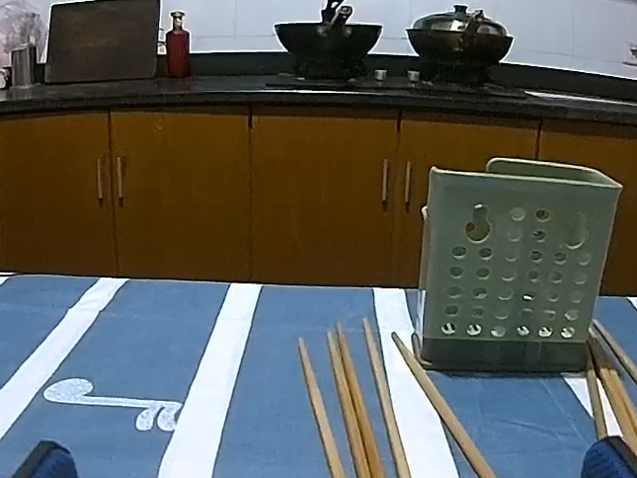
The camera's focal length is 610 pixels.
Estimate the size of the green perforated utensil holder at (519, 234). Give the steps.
Actual size ≈ 15.8 cm
Edges: (509, 370), (526, 160)
Size in the image = √((526 - 509)² + (370 - 160)²) = 211 px
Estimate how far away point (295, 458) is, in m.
0.326
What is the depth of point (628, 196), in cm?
157.1
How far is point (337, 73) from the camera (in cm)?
168.4
